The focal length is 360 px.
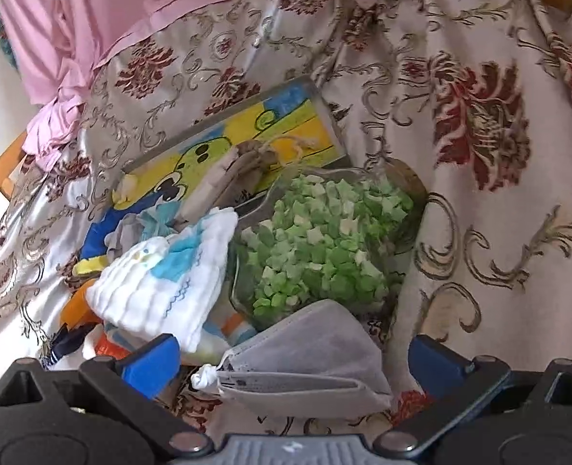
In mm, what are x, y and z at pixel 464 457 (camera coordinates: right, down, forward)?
(30, 38, 46)

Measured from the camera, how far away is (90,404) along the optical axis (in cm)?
7.2

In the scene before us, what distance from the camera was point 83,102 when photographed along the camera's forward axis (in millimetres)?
842

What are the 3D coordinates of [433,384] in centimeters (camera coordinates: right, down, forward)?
(4.6, 4.7, 9.7)

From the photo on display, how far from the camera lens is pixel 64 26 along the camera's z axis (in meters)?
0.85

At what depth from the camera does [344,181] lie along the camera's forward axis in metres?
0.28

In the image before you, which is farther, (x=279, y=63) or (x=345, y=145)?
(x=279, y=63)

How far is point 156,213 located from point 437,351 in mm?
354

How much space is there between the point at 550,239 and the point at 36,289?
55.3 cm

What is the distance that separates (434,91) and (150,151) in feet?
1.49

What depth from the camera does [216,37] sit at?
632 mm

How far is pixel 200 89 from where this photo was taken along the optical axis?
1.998ft

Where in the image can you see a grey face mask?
(314, 367)

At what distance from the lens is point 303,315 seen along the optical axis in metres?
0.23

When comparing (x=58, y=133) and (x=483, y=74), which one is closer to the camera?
(x=483, y=74)

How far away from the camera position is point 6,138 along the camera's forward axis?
3.810 ft

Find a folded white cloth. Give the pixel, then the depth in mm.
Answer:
(170,283), 242 mm

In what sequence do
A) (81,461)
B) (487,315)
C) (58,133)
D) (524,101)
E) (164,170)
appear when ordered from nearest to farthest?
(81,461) < (487,315) < (524,101) < (164,170) < (58,133)

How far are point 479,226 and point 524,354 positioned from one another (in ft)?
0.36
